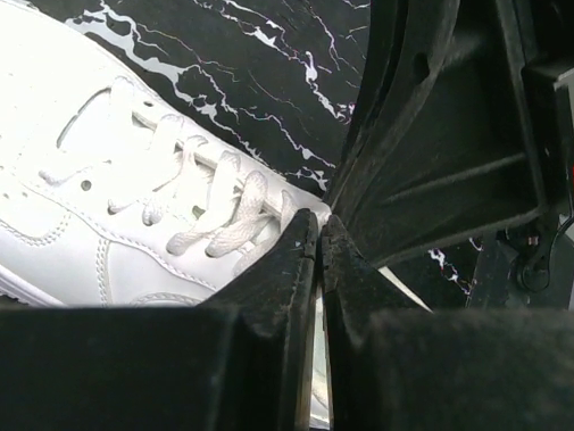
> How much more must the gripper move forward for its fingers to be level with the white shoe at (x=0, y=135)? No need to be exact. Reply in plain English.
About 4cm.
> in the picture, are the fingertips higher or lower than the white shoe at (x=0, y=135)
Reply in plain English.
In the picture, the fingertips appear lower than the white shoe at (x=0, y=135).
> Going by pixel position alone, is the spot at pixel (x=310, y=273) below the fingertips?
Yes.
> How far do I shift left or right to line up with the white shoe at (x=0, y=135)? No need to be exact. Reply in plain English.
Something like 11cm to the left.
